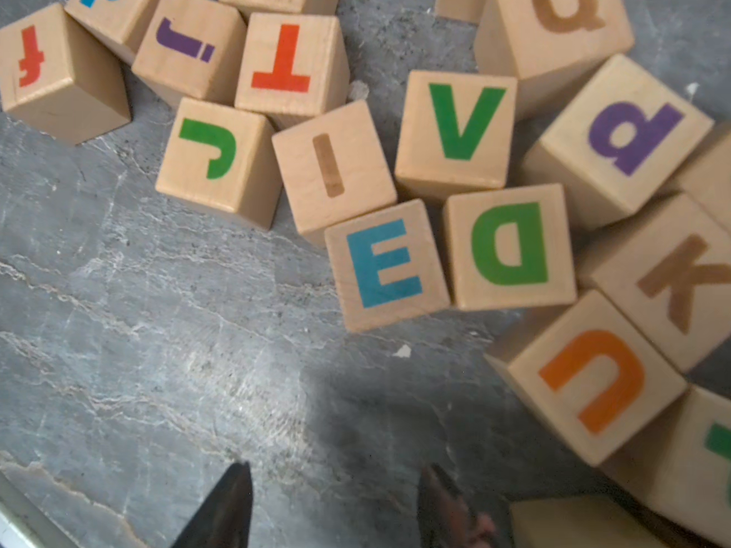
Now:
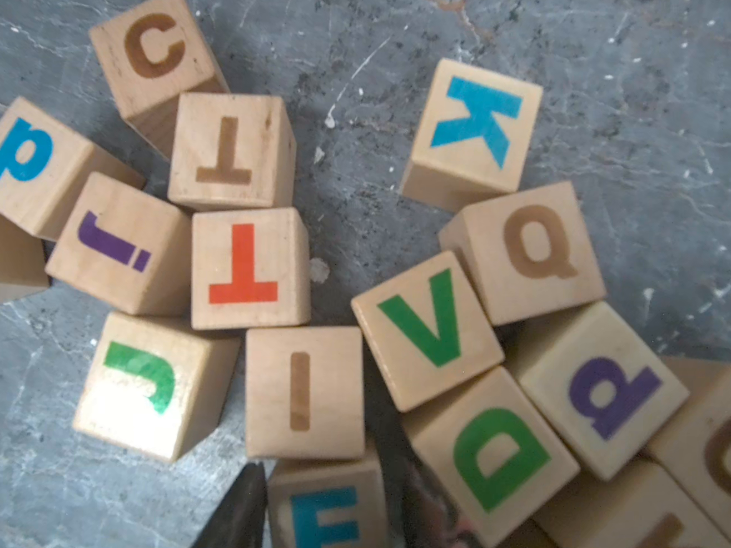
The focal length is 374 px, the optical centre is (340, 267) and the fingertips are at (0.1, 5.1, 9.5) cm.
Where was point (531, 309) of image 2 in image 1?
[558, 61]
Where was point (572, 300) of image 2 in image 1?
[598, 50]
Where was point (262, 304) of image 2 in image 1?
[294, 94]
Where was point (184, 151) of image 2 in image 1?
out of view
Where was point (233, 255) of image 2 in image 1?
[277, 50]
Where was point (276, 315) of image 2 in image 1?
[304, 105]
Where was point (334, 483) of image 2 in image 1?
[384, 219]
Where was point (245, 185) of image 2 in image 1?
out of view
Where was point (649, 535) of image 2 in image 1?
[671, 254]
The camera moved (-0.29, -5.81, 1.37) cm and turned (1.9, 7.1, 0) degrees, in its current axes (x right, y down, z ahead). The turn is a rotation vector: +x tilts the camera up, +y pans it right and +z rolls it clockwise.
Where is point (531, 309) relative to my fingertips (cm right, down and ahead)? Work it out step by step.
Match in image 1: (558, 61)
Lens distortion: small
With the camera's turn undone = (558, 61) rotated by (-1.9, -7.1, 0) degrees = (497, 89)
Disparity in y = 89 - 309 = -220 px
Pixels from centre = 89 - 267 = -178 px
Depth = (focal length * move down - pixels from centre * move ahead) / disparity = (374 * (-5.81) - (-178) * 1.37) / (-220) = (-2172.94 - (-243.86)) / (-220) = -1929.08 / (-220) = 8.8 cm
Right of the camera = (x - centre x) * depth / focal length = (531 - 340) * 8.8 / 374 = 4.5 cm
Down from the camera = (y - centre y) * depth / focal length = (309 - 267) * 8.8 / 374 = 1.0 cm
Offset = (right, down, depth) - fingertips = (4.5, 1.0, 8.8) - (0.1, 5.1, 9.5) = (4.4, -4.1, -0.7) cm
If I closed now, would that point be between the fingertips? no
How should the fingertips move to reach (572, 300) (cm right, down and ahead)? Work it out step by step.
Match in image 1: (598, 50)
Lens distortion: small
With the camera's turn undone = (598, 50) rotated by (-1.9, -7.1, 0) degrees = (531, 81)
Disparity in y = 81 - 300 = -219 px
Pixels from centre = 81 - 267 = -186 px
Depth = (focal length * move down - pixels from centre * move ahead) / disparity = (374 * (-5.81) - (-186) * 1.37) / (-219) = (-2172.94 - (-254.82)) / (-219) = -1918.12 / (-219) = 8.8 cm
Right of the camera = (x - centre x) * depth / focal length = (572 - 340) * 8.8 / 374 = 5.5 cm
Down from the camera = (y - centre y) * depth / focal length = (300 - 267) * 8.8 / 374 = 0.8 cm
Offset = (right, down, depth) - fingertips = (5.5, 0.8, 8.8) - (0.1, 5.1, 9.5) = (5.4, -4.3, -0.7) cm
If I closed now, would that point be between the fingertips? no
